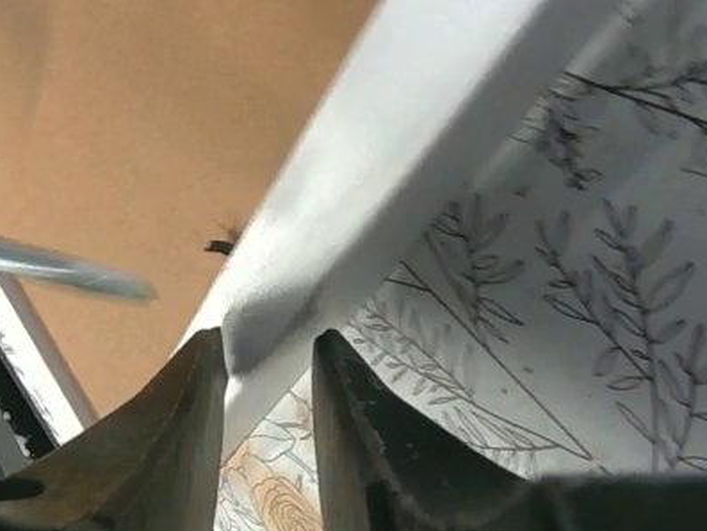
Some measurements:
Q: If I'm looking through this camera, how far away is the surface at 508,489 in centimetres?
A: ~7.8 cm
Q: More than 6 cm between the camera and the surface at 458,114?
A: yes
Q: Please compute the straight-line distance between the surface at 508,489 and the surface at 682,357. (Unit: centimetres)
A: ~5.2 cm
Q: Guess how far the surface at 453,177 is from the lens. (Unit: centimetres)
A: ~12.5 cm
